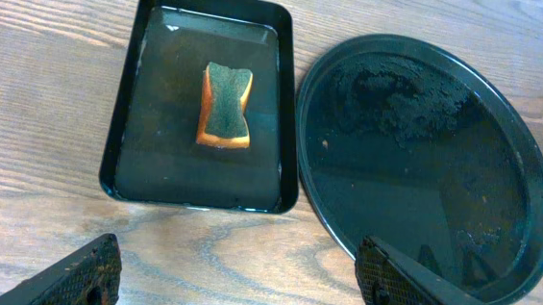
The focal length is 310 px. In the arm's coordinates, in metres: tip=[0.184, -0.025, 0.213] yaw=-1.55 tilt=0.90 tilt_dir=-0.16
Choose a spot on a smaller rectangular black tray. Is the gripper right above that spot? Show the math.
Smaller rectangular black tray: at (199, 25)
Spot straight below the gripper: (184, 269)
Error right in the picture ~ -0.006 m (as if seen from straight overhead; perspective puts the point's pixel right of the landing spot)
Error up in the picture ~ 0.291 m
Picture right, in the arm's axes = (cos(yaw), sin(yaw)) = (cos(-1.55), sin(-1.55)) = (0.021, -1.000)
Picture up, in the arm's axes = (-sin(yaw), cos(yaw)) = (1.000, 0.021)
Move = error right * picture right + error up * picture up = -0.006 * (0.021, -1.000) + 0.291 * (1.000, 0.021) = (0.291, 0.012) m
Goal = tip + move = (0.184, -0.025) + (0.291, 0.012) = (0.475, -0.013) m
Distance to move = sqrt(0.291**2 + 0.012**2) = 0.291 m
Lined up (within 0.02 m)? 0.291 >= 0.02, so no
